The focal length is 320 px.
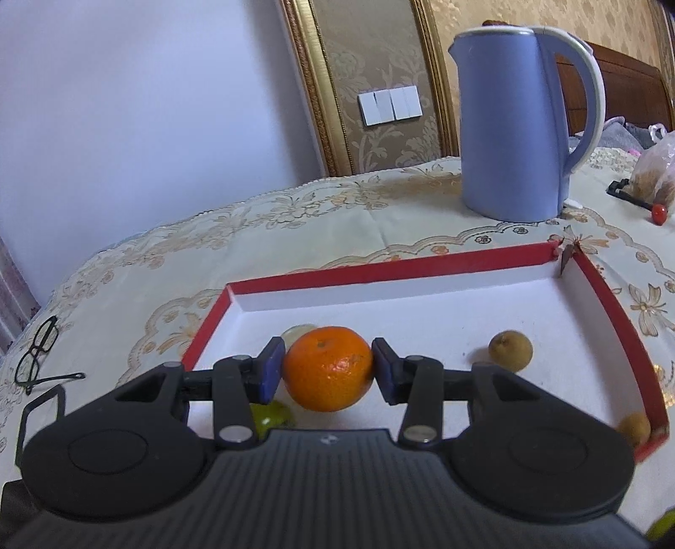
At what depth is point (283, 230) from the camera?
0.437 metres

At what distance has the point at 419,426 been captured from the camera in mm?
63

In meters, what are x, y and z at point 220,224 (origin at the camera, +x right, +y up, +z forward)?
(-0.188, 0.076, 0.525)

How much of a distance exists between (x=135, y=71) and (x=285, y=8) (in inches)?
17.56

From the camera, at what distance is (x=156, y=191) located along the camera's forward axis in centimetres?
80.8

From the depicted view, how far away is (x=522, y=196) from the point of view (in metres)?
0.304

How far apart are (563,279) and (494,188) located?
0.487 ft

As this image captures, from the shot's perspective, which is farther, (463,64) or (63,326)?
(63,326)

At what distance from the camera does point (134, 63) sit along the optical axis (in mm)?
616

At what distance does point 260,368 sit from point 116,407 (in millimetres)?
54

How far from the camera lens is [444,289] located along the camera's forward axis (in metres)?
0.250

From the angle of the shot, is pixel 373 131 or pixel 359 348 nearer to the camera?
pixel 359 348

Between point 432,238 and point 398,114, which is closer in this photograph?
point 432,238

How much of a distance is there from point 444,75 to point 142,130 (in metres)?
0.867

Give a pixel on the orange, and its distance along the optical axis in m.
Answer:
(328, 368), 0.120 m

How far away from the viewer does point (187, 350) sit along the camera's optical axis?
0.220 meters

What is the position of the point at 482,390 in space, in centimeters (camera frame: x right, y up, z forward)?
(4.4, -3.5, 7.7)

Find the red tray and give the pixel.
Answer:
(608,304)

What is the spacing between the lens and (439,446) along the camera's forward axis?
57 mm
